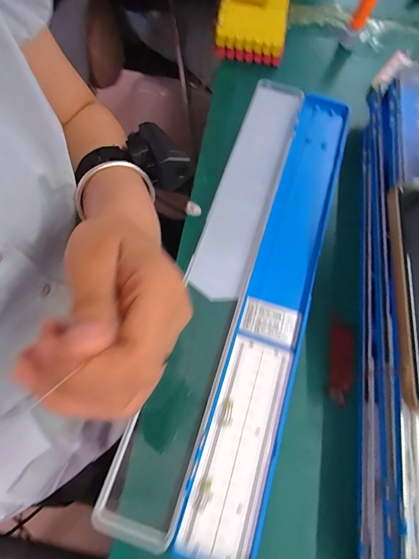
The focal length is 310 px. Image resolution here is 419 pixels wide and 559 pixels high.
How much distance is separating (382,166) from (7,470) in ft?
1.45

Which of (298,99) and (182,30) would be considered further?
(182,30)

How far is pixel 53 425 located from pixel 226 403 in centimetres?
16.1

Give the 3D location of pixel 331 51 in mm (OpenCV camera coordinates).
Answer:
(176, -328, 454)

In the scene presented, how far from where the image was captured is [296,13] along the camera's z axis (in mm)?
460

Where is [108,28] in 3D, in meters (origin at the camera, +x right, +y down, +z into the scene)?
(-0.236, -0.585, 0.719)

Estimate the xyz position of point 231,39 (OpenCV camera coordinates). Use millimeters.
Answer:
(26, -286, 371)

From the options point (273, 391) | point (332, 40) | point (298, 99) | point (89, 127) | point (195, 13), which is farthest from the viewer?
point (195, 13)

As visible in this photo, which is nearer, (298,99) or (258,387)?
(258,387)

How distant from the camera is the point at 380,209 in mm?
305

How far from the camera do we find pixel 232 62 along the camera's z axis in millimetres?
399

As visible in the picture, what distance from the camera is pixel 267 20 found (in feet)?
1.31

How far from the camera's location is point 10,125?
0.637 ft

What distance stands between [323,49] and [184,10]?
0.41 metres

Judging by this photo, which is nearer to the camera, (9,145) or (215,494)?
(9,145)

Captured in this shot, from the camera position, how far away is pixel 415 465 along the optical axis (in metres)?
0.20

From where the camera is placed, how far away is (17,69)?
0.617ft

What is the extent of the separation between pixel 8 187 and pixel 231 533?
0.900 ft

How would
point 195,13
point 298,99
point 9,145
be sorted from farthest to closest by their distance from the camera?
1. point 195,13
2. point 298,99
3. point 9,145

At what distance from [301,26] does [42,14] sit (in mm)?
409

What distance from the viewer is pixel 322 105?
0.39 m

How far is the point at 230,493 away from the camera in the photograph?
22.4 centimetres

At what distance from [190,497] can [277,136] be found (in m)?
0.35
